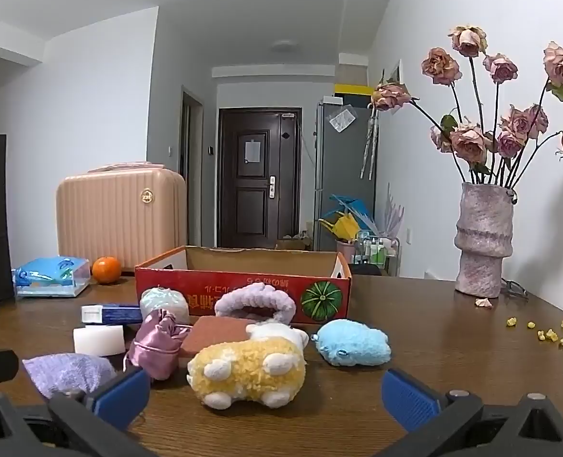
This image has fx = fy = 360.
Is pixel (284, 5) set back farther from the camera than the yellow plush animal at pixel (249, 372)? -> yes
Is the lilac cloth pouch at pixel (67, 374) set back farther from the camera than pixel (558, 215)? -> no
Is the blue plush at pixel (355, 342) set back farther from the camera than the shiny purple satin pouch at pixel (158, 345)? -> yes
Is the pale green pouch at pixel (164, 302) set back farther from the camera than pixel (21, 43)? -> no
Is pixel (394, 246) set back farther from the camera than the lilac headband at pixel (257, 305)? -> yes
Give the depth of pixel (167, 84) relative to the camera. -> I'd say 318.8 cm.
